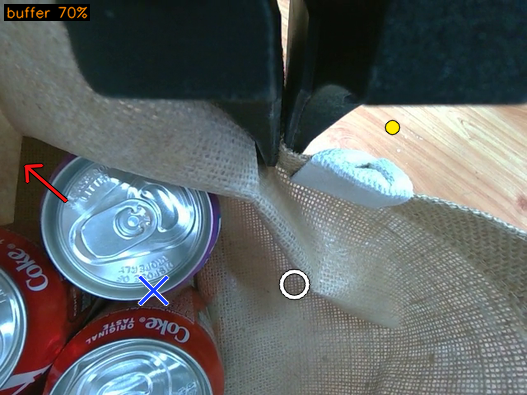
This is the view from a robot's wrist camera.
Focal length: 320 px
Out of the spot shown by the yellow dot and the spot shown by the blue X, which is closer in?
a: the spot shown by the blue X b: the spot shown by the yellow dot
a

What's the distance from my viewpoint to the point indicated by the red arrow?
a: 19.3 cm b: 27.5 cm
a

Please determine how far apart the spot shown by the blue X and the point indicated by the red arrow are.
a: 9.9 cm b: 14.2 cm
b

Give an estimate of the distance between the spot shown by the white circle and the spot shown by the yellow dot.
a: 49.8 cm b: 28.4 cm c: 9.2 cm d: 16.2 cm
d

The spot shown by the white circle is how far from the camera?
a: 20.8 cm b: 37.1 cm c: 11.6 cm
a

